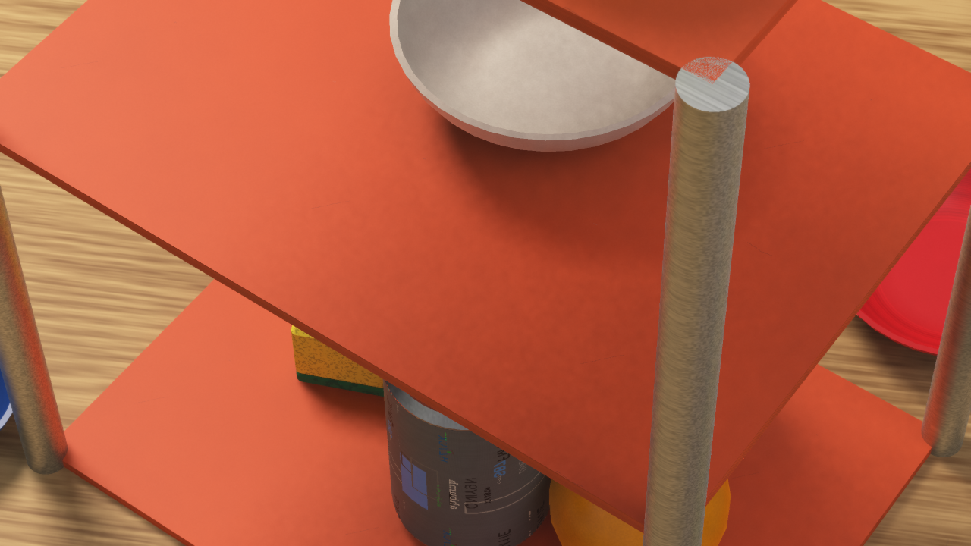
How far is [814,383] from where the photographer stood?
3.907 feet

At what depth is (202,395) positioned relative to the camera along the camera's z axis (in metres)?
1.19

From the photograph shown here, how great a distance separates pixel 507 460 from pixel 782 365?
19.7 centimetres

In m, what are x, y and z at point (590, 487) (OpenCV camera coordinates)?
(0.037, 0.075, 0.879)

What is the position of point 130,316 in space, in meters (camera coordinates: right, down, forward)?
(-0.173, 0.021, 1.227)

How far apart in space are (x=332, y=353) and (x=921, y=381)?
0.919 feet

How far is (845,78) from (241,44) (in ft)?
0.79

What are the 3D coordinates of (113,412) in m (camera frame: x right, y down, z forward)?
(-0.175, 0.066, 1.186)

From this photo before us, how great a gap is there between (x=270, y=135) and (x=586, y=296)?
145 millimetres

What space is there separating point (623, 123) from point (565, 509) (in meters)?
0.22

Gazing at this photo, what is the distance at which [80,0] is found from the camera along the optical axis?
4.454 feet

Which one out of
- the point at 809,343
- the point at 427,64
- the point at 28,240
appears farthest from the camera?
the point at 28,240

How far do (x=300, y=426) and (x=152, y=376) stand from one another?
0.254ft

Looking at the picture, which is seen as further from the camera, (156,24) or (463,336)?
(156,24)

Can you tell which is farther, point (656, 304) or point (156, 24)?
point (156, 24)

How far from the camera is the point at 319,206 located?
3.143ft

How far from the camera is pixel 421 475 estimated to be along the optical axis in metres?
1.09

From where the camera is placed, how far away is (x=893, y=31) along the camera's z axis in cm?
133.6

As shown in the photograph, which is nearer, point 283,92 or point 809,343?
point 809,343

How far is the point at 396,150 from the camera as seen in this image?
3.198ft

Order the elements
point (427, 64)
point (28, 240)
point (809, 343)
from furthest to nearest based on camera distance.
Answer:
point (28, 240)
point (427, 64)
point (809, 343)

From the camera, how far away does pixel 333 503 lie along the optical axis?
3.783ft

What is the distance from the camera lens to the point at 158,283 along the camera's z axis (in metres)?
1.24
